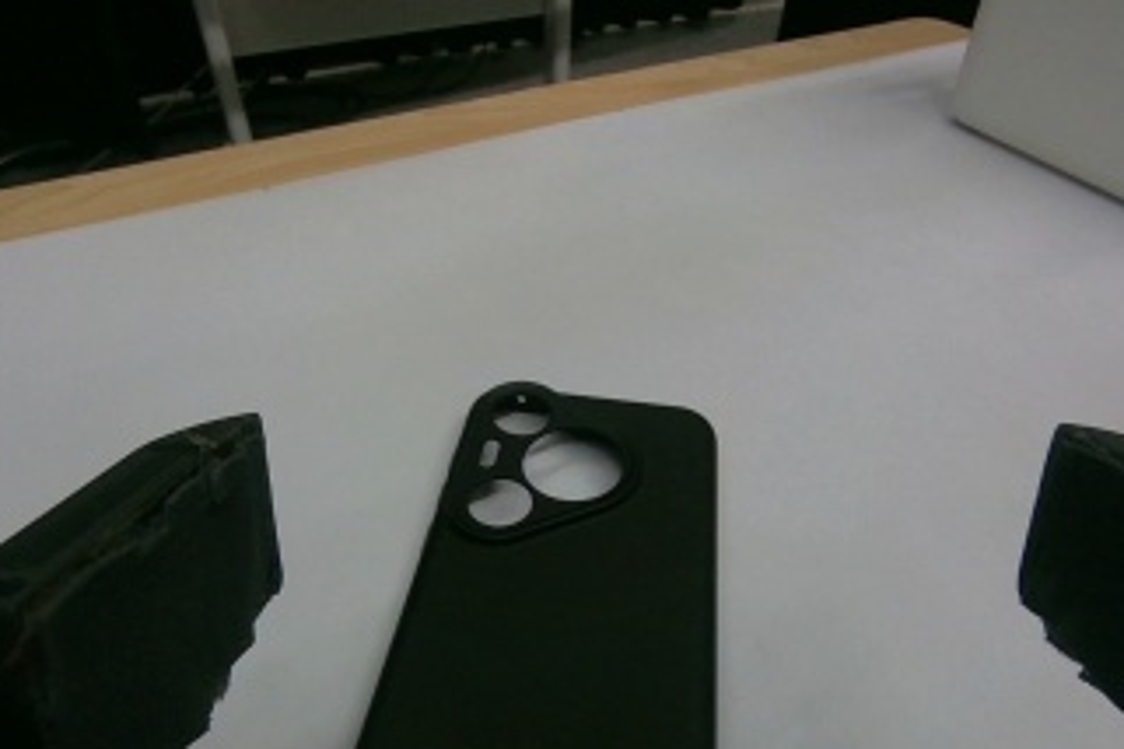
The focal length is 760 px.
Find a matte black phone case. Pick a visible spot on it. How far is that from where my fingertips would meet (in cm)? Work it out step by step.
Where the fingertips would meet: at (642, 471), depth ≈ 11.4 cm
Matte black phone case: at (537, 733), depth ≈ 16.5 cm
Ahead = object depth - fingertip depth = 16.5 - 11.4 = 5.1 cm
Right of the fingertips ≈ -1.8 cm
Down from the fingertips ≈ 6.0 cm
Distance = √(ahead² + right² + down²) = √(5.1² + (-1.8)² + 6.0²) = 8.1 cm
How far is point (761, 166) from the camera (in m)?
0.392
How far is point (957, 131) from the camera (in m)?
0.433
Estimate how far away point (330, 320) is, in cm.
28.4
